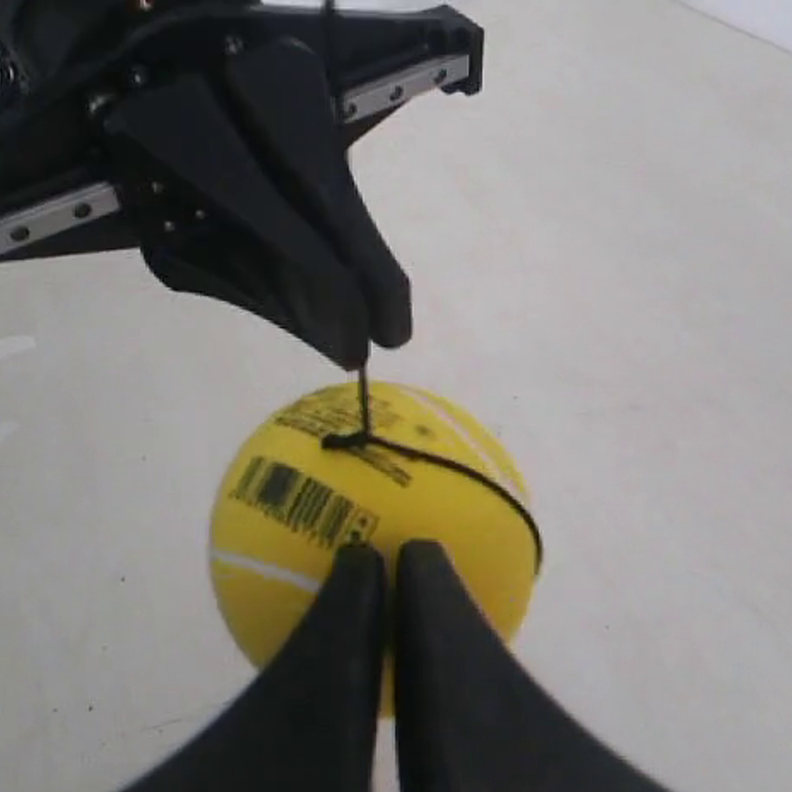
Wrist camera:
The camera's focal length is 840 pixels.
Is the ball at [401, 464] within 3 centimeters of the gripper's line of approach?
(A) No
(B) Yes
B
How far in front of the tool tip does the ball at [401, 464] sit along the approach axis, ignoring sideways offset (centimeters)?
0.6 centimeters.
